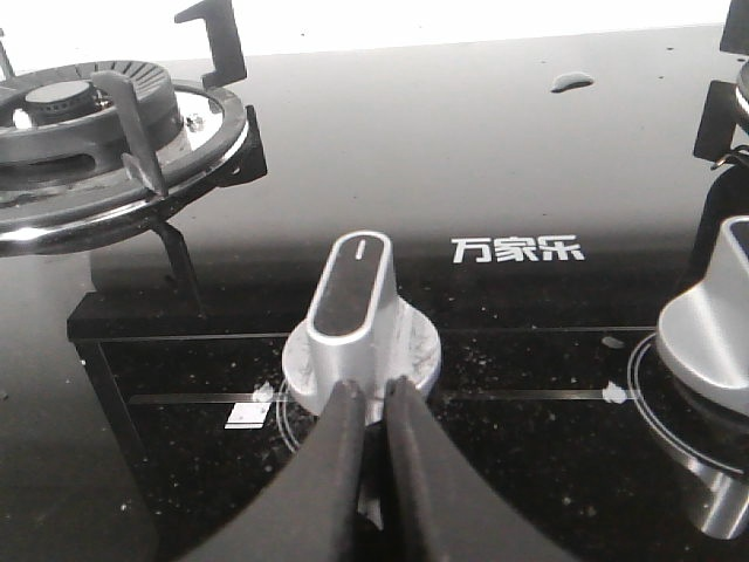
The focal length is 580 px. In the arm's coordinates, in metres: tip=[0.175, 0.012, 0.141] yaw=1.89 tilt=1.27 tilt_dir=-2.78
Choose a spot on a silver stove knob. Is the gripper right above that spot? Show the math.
Silver stove knob: pixel (357, 312)
Going straight down, the gripper lands at: (387, 512)
Gap right in the picture ≈ -0.004 m
Gap up in the picture ≈ 0.030 m
Picture right, in the arm's axes = (cos(yaw), sin(yaw)) = (cos(1.89), sin(1.89)) = (-0.314, 0.949)
Picture up, in the arm's axes = (-sin(yaw), cos(yaw)) = (-0.949, -0.314)
Move = gap right × picture right + gap up × picture up = -0.004 × (-0.314, 0.949) + 0.030 × (-0.949, -0.314) = (-0.027, -0.013) m
Target = tip + move = (0.175, 0.012) + (-0.027, -0.013) = (0.148, -0.001) m
Length of the move = √((-0.027)² + (-0.013)²) = 0.030 m
Lined up (within 0.02 m)? 0.030 ≥ 0.02, so no
